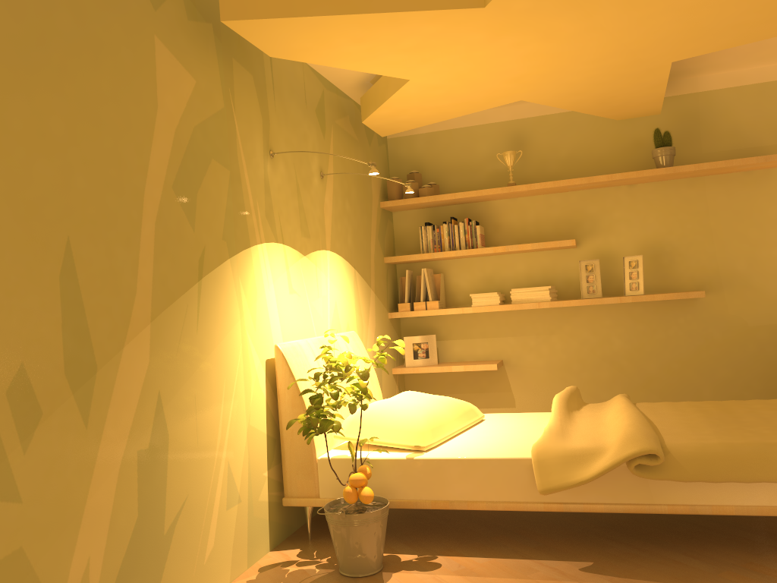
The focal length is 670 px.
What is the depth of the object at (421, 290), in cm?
490.2
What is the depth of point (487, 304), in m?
4.761
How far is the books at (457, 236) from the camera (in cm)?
481.6
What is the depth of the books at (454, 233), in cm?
483.2
